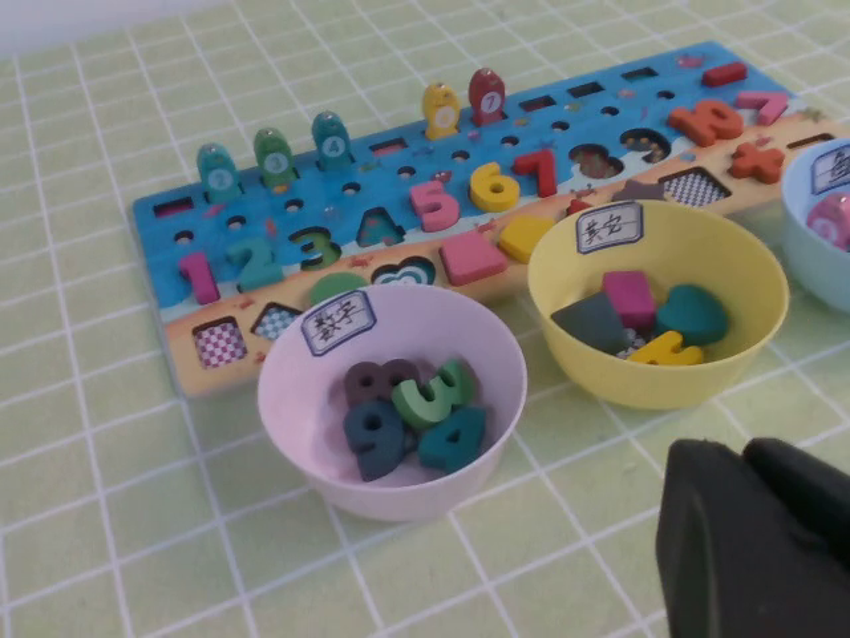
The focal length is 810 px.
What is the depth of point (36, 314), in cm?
46.8
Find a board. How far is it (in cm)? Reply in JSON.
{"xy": [343, 218], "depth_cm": 50.2}
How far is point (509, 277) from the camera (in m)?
0.454
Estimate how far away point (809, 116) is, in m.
0.537
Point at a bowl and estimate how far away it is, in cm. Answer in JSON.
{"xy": [423, 324], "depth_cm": 40.2}
